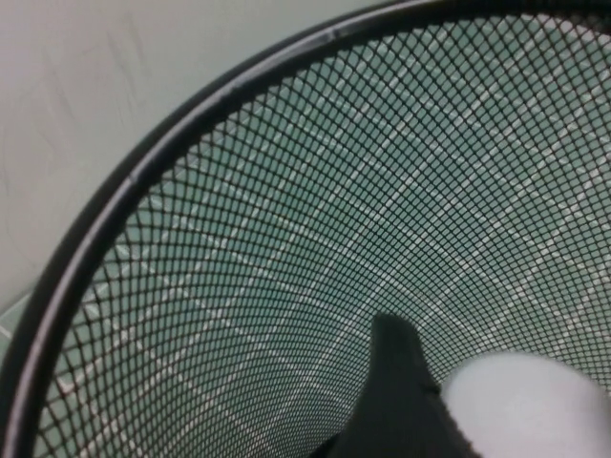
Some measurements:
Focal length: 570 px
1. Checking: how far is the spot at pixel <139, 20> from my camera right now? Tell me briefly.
Depth: 37.3 centimetres.
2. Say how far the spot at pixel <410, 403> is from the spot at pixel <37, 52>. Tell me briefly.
Close to 34.8 centimetres.
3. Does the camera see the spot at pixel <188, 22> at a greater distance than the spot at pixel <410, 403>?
Yes
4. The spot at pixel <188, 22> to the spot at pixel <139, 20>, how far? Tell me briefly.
They're about 3.1 centimetres apart.
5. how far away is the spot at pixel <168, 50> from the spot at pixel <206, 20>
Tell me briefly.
Around 3.5 centimetres.
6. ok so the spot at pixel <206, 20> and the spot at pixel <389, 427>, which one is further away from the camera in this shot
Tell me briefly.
My answer is the spot at pixel <206, 20>.
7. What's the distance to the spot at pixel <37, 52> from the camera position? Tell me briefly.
34.9 centimetres or so.
